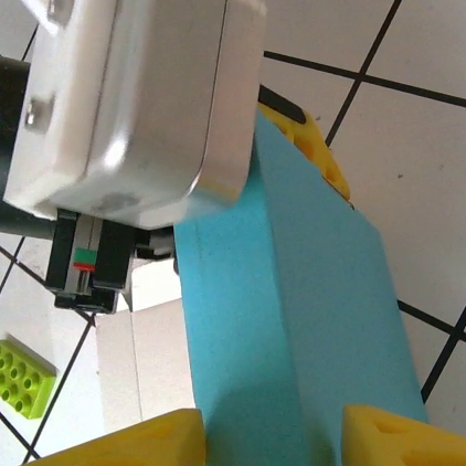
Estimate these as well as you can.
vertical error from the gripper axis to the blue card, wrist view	Up: 2.0 centimeters.
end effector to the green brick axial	16.3 centimeters.
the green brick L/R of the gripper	Left.
